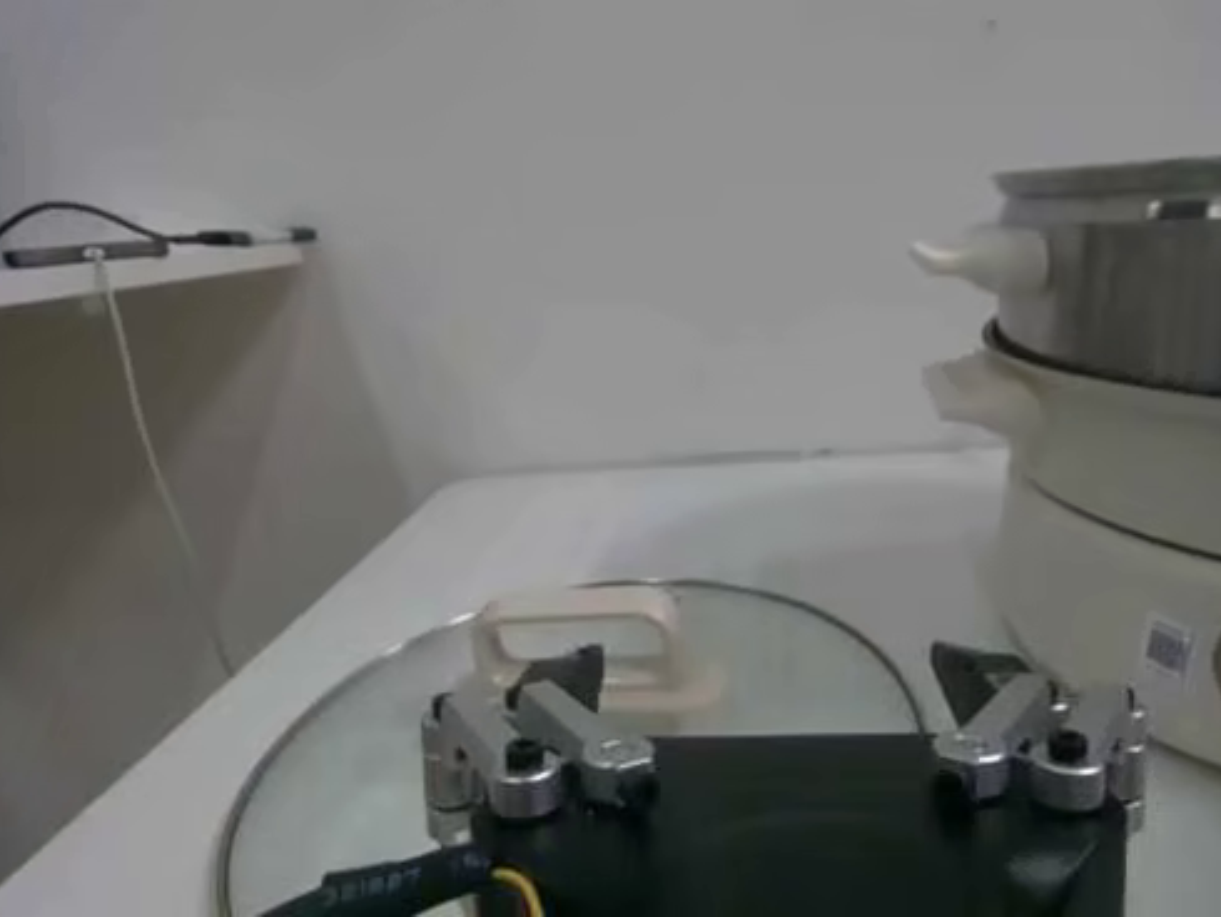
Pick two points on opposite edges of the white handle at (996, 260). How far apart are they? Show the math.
Physical span ≈ 5.1 cm
Endpoints: (915, 260), (1047, 260)
Span in pixels = 1047 - 915 = 132 px
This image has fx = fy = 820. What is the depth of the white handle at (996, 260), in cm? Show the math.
Distance = focal length · physical span / span in pixels = 820 · 5.1 / 132 = 31.7 cm
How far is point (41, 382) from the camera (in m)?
0.725
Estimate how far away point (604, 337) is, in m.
0.682
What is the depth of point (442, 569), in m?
0.540
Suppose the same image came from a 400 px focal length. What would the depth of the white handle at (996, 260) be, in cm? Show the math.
Distance = focal length · physical span / span in pixels = 400 · 5.1 / 132 = 15.5 cm
